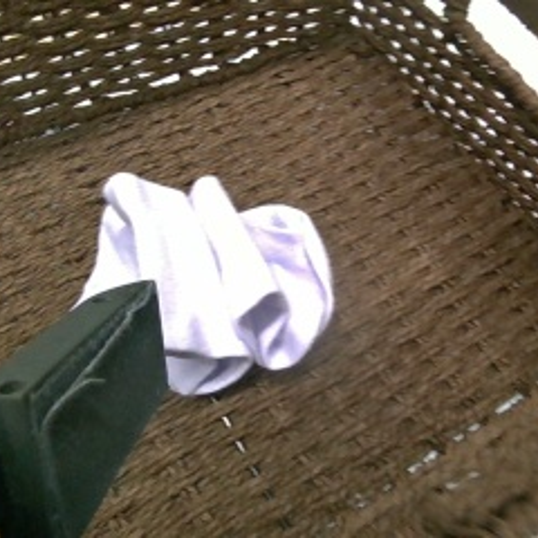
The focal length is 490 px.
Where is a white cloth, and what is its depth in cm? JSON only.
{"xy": [236, 265], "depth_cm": 19.7}
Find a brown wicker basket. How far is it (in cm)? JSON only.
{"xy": [440, 431], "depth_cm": 21.8}
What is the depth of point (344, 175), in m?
0.271
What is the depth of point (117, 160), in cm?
26.0
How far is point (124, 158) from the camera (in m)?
0.260
